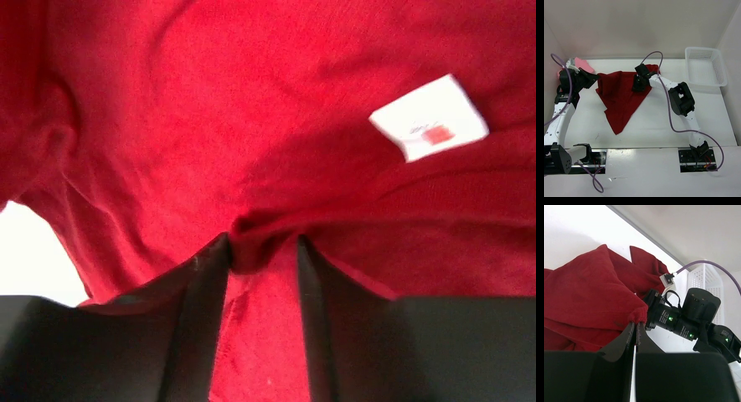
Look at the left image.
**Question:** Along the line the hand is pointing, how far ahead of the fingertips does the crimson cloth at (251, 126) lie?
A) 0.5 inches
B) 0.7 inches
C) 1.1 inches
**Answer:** C

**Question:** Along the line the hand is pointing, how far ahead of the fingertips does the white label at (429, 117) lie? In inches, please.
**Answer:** 0.4 inches

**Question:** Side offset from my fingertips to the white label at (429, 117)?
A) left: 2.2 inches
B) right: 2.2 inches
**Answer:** B

